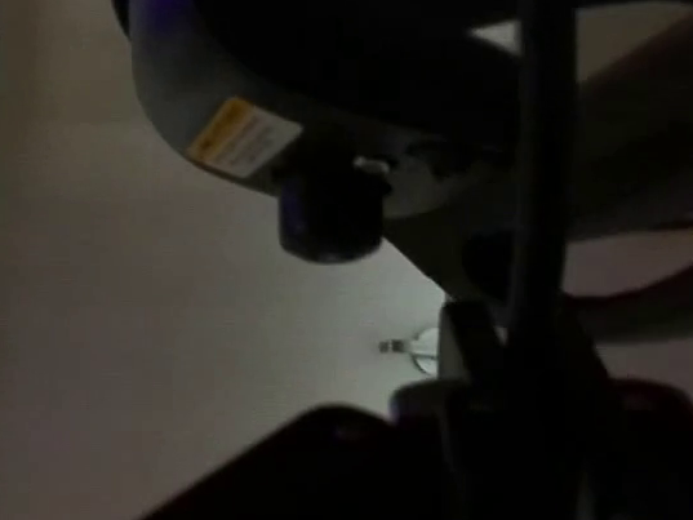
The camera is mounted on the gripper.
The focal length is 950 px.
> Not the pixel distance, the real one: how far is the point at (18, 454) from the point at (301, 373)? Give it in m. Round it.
0.5 m
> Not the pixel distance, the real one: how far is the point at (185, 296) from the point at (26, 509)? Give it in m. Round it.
0.5 m
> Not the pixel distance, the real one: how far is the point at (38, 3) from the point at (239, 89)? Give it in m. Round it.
1.7 m
